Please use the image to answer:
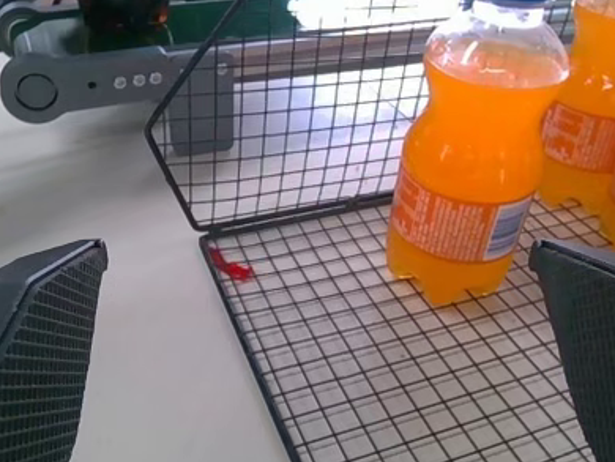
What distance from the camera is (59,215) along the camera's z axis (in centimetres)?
35.9

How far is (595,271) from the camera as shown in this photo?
8.7cm

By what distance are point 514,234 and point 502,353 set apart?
0.181ft

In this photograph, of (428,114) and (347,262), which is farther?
(347,262)

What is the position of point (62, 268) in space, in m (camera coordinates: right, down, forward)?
(-0.033, 0.005, 0.082)

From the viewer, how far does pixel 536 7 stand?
24.5 cm

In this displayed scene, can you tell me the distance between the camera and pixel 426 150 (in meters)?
0.279

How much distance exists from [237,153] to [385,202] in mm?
111

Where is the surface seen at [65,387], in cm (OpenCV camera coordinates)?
(-3.1, 2.0, 7.8)

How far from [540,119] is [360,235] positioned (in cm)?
12.5

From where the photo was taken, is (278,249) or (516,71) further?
(278,249)

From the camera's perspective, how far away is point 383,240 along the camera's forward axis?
0.357 m

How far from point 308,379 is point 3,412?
0.709 ft

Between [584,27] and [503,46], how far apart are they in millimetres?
114

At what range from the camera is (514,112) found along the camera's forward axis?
0.257 m

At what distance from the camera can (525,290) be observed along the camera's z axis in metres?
0.329

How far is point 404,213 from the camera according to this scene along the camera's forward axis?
0.981 ft

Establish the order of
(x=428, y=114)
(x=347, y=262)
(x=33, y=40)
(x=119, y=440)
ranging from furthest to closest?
(x=33, y=40)
(x=347, y=262)
(x=428, y=114)
(x=119, y=440)

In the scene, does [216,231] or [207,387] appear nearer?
[207,387]

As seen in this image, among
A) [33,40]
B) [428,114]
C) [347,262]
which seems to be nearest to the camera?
[428,114]

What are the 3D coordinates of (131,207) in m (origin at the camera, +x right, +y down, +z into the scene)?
(-0.106, -0.014, 0.368)

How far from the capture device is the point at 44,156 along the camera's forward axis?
1.350 ft
